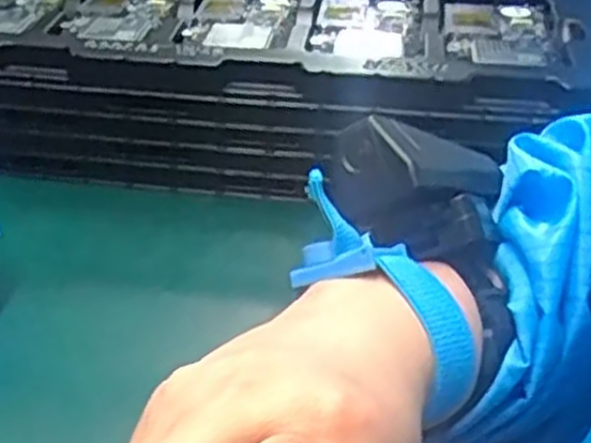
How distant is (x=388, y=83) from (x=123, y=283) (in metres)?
0.18

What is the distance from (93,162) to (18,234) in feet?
0.23

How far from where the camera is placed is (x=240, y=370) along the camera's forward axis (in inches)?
6.84

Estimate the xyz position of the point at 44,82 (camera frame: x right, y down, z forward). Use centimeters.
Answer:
(-15.2, -8.4, 48.7)

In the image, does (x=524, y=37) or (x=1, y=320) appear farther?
(x=524, y=37)

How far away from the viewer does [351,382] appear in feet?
0.59

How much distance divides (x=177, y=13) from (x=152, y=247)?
7.21 inches

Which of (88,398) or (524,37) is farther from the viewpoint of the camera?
(524,37)

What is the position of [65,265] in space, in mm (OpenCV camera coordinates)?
(-129, 25, 449)

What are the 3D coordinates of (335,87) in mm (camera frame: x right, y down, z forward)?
(22, -76, 475)

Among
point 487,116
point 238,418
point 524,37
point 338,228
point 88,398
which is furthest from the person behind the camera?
point 524,37

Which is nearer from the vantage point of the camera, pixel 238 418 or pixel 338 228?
pixel 238 418

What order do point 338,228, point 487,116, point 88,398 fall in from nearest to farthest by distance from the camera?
point 338,228
point 88,398
point 487,116

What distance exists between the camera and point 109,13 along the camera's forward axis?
0.56m

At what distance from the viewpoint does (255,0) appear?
59.0 cm

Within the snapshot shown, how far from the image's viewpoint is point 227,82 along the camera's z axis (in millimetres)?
485

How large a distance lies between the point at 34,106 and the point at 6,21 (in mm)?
81

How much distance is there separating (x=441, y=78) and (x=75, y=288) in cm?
23.5

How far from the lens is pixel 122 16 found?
1.829 feet

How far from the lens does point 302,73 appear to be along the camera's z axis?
18.69 inches

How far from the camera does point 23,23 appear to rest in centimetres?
53.7

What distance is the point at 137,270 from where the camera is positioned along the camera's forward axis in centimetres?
45.0

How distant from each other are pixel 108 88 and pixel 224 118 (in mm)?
72
